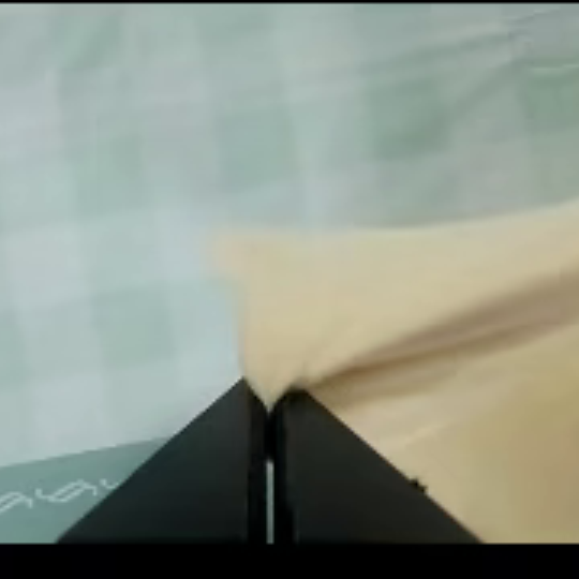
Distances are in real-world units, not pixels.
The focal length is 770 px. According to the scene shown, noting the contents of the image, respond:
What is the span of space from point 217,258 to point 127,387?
3.20 inches

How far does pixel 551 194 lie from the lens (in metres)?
0.388

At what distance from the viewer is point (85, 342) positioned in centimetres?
40.2

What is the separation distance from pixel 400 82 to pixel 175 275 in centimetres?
15.3

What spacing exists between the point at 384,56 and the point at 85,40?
0.522ft

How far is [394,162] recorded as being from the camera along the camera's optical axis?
1.296 feet

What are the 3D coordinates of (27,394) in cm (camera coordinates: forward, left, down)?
(40.3, 13.7, 5.5)

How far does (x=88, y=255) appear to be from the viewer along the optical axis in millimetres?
404

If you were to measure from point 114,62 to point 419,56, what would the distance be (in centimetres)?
16.1

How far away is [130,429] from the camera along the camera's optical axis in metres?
0.398

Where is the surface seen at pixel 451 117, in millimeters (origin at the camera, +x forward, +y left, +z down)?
(394, -83, -88)

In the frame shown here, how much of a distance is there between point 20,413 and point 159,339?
0.273 feet

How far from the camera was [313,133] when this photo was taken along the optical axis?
39.9 cm

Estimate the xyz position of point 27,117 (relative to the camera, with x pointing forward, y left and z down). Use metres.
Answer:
(0.411, 0.140, -0.092)

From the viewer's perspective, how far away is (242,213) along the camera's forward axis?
0.399m

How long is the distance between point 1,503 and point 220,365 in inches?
5.37

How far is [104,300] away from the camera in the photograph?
0.402 m

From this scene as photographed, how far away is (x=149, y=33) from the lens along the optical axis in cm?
40.9
